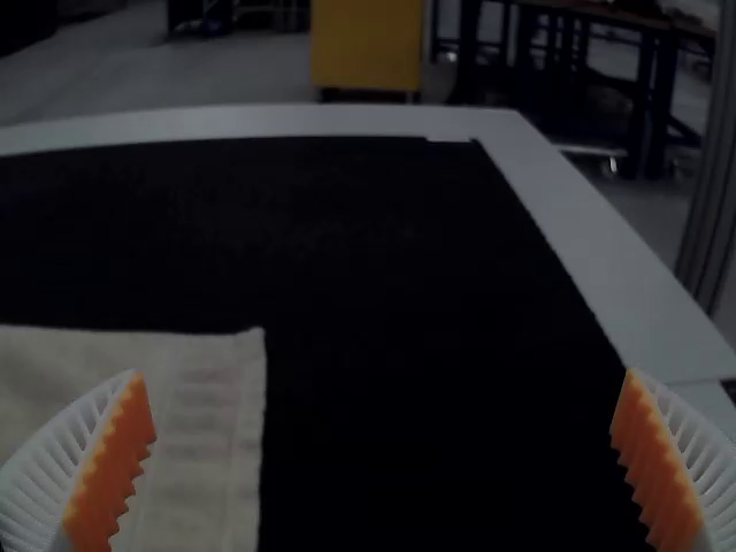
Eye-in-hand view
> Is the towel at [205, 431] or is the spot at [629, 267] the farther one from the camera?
Farther: the spot at [629, 267]
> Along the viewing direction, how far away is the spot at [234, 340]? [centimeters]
Roughly 44.4 cm from the viewpoint.
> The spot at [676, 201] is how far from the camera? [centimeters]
Roughly 278.0 cm.
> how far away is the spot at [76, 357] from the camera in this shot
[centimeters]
Approximately 41.3 cm.
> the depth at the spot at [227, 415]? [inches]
Its depth is about 14.7 in.
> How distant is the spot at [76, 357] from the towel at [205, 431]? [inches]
Somewhere around 5.2 in.
